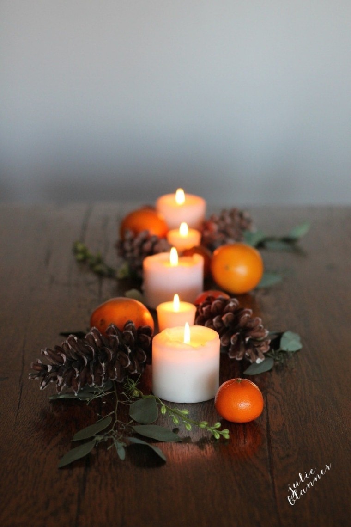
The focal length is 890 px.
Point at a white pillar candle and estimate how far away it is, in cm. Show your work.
Pixel: (185, 364)
Endpoints: (178, 402), (192, 326)
Size in the image = sqrt((192 - 178)**2 + (402 - 326)**2) = 77 px
Actual size ~ 8.8 cm
Distance from the camera = focal length * actual size / size in the image = 890 * 8.8 / 77 = 101.7 cm
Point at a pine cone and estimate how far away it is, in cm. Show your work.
Pixel: (95, 357)
Endpoints: (29, 376), (150, 341)
Size in the image = sqrt((150 - 29)**2 + (376 - 341)**2) = 126 px
Actual size ~ 14.5 cm
Distance from the camera = focal length * actual size / size in the image = 890 * 14.5 / 126 = 102.4 cm
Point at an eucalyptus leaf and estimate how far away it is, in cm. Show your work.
Pixel: (157, 432)
Endpoints: (131, 426), (181, 439)
Size in the image = sqrt((181 - 131)**2 + (439 - 426)**2) = 52 px
Actual size ~ 5.4 cm
Distance from the camera = focal length * actual size / size in the image = 890 * 5.4 / 52 = 92.4 cm
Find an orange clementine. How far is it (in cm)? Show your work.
Pixel: (120, 314)
Endpoints: (90, 316), (150, 312)
Size in the image = sqrt((150 - 90)**2 + (316 - 312)**2) = 60 px
Actual size ~ 7.5 cm
Distance from the camera = focal length * actual size / size in the image = 890 * 7.5 / 60 = 111.2 cm
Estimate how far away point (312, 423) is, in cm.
97.7
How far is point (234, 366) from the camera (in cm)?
110.9
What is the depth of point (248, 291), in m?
1.391
